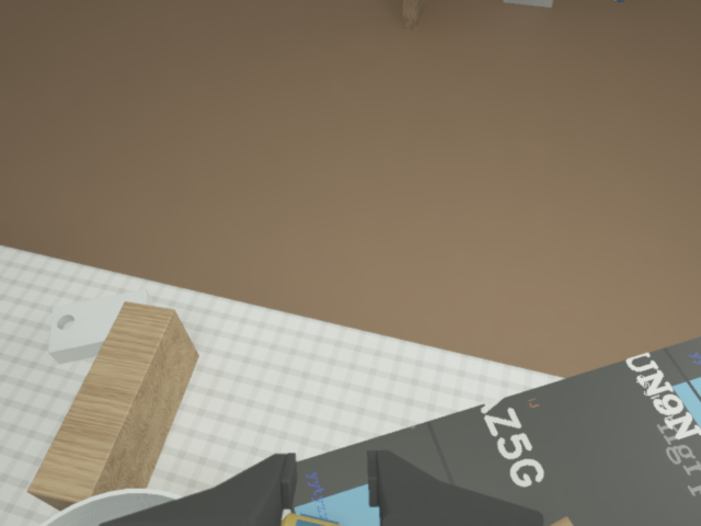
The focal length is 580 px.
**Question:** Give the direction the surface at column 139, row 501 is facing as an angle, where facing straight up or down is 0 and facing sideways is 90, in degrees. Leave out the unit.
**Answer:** 89

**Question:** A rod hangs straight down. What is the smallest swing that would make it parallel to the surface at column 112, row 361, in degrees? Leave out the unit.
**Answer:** 90

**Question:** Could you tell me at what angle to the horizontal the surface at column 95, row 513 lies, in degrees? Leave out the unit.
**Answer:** 89

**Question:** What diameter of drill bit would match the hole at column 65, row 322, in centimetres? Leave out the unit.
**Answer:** 1.4

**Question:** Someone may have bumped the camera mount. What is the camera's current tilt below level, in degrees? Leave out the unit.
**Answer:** 53

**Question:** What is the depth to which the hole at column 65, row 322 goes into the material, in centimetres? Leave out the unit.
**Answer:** 1.0

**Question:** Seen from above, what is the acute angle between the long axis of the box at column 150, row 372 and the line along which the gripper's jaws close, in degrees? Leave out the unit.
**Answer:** 77

